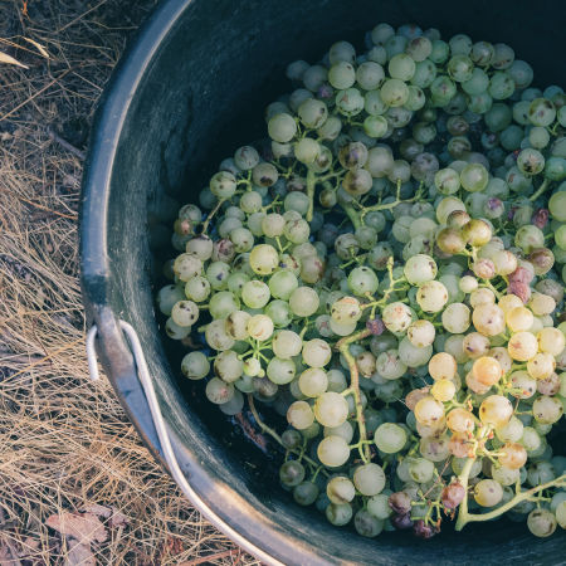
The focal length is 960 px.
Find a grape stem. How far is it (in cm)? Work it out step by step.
Position in the image: (356, 389)
Edges: (350, 336), (365, 463)
Size in pixels = sqrt((365 - 350)**2 + (463 - 336)**2) = 128 px
Physical size ~ 5.6 cm
Distance from the camera = focal length * physical size / size in pixels = 960 * 5.6 / 128 = 42.0 cm
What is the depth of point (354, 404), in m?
0.421
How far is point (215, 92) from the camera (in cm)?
45.8
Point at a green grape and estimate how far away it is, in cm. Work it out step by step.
Position in the image: (331, 409)
Edges: (326, 391), (336, 425)
Size in pixels = sqrt((336 - 326)**2 + (425 - 391)**2) = 35 px
Physical size ~ 1.5 cm
Distance from the camera = focal length * physical size / size in pixels = 960 * 1.5 / 35 = 41.1 cm
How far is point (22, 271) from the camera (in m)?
0.538
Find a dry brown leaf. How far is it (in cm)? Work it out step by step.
Position in the image: (78, 526)
Edges: (48, 518), (107, 533)
Size in pixels = sqrt((107 - 48)**2 + (533 - 518)**2) = 61 px
Physical size ~ 3.3 cm
Distance from the camera = focal length * physical size / size in pixels = 960 * 3.3 / 61 = 51.9 cm
